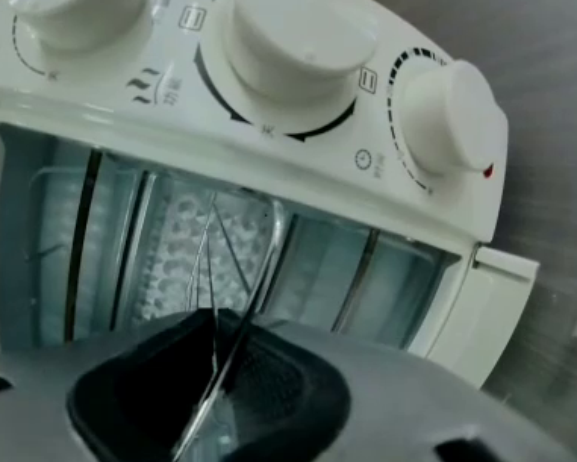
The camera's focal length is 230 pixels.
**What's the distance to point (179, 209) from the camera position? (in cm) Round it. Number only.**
28

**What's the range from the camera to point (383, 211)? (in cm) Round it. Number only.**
8

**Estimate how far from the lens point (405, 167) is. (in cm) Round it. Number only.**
8

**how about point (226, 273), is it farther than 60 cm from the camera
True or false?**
False.

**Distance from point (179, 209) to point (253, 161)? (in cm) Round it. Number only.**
26

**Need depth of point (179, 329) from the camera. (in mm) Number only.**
78

